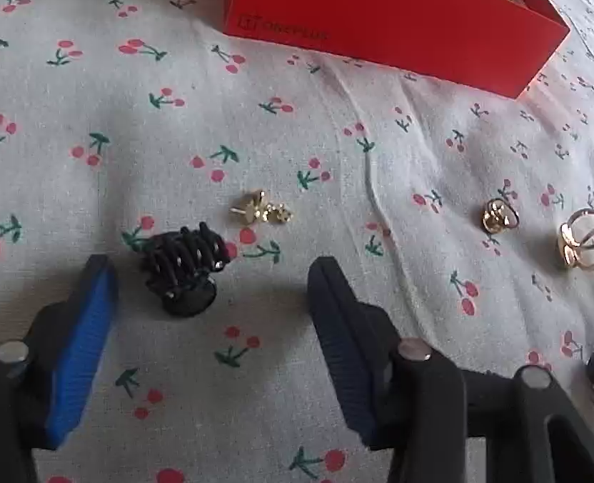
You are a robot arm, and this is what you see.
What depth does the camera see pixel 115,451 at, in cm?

9.3 centimetres

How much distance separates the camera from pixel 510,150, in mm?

196 millimetres

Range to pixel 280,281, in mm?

129 millimetres

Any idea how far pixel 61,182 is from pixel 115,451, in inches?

3.1 inches

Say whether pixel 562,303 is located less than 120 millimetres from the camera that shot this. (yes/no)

no

